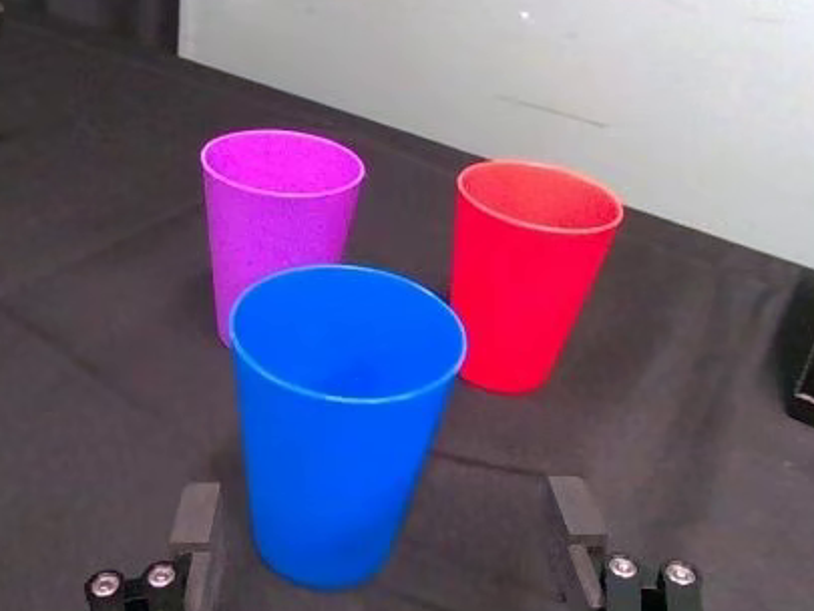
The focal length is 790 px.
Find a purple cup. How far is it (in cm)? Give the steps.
Location: (256, 222)
Opposite edges: (210, 239), (348, 226)
Size in pixels = sqrt((348 - 210)**2 + (239 - 226)**2) = 139 px
Real size ~ 5.3 cm
Depth = focal length * real size / size in pixels = 790 * 5.3 / 139 = 30.1 cm
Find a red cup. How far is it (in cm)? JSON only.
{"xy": [523, 230], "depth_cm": 28.1}
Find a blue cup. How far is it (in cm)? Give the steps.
Location: (346, 352)
Opposite edges: (348, 266), (348, 585)
Size in pixels = 585 - 266 = 319 px
Real size ~ 9.5 cm
Depth = focal length * real size / size in pixels = 790 * 9.5 / 319 = 23.5 cm
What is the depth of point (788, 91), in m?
0.69
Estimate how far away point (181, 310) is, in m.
0.35
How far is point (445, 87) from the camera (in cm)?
87.3
